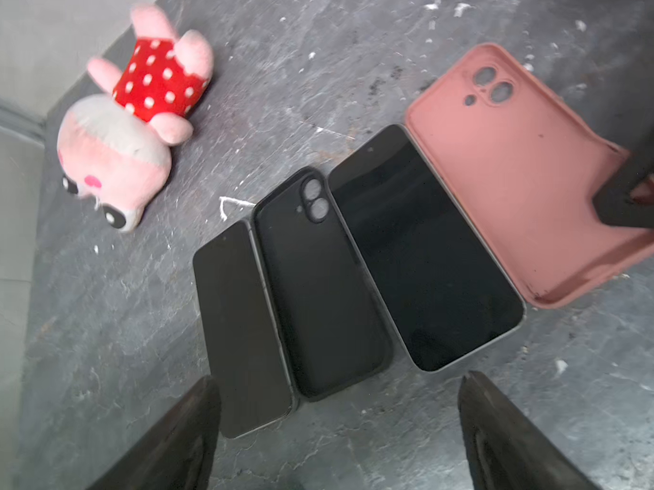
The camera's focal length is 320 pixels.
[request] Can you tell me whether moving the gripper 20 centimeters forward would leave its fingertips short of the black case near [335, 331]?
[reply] No
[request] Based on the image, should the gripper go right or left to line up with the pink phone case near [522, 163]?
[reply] Right
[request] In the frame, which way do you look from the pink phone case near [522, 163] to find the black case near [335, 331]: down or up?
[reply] Down
